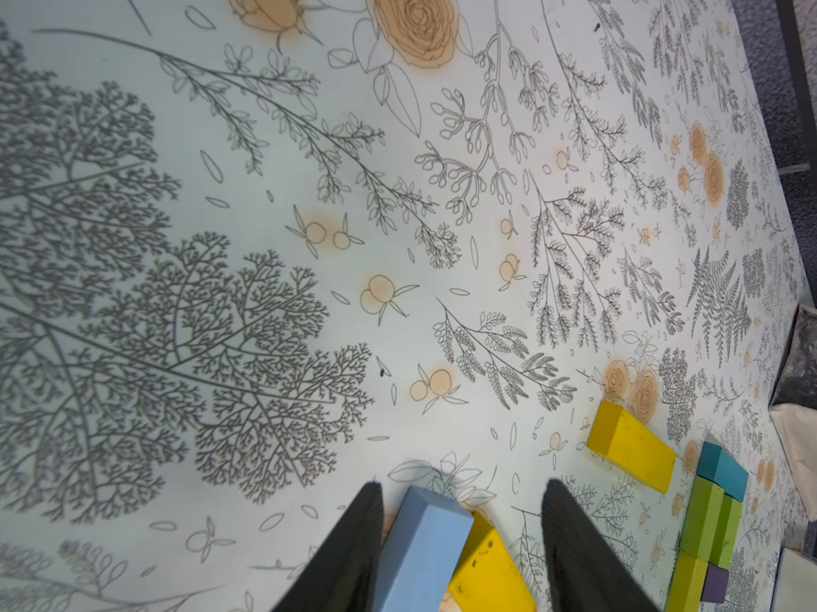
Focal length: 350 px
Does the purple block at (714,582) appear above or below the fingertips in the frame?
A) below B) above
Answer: A)
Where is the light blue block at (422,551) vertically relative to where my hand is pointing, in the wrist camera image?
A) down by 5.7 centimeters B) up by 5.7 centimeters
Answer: A)
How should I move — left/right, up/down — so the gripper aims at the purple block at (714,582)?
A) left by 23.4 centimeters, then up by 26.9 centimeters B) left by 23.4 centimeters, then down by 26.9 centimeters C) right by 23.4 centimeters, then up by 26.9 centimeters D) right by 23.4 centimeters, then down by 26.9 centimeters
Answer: D)
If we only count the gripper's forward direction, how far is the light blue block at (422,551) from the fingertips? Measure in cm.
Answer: 1.9 centimeters.
